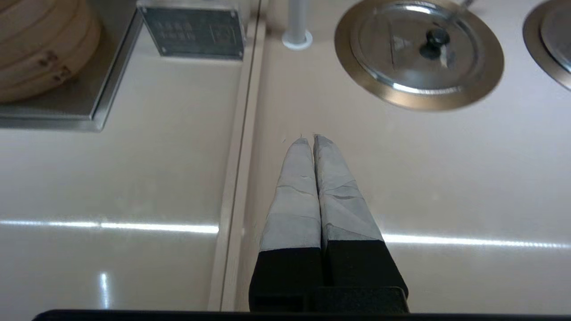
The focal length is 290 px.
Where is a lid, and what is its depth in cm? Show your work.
Location: (401, 49)
Edge pixels: (351, 47), (483, 47)
Size in pixels = 483 - 351 = 132 px
Real size ≈ 24.2 cm
Distance from the camera = focal length · real size / size in pixels = 290 · 24.2 / 132 = 53.2 cm
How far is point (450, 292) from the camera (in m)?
0.356
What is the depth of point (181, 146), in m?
0.449
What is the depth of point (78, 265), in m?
0.372
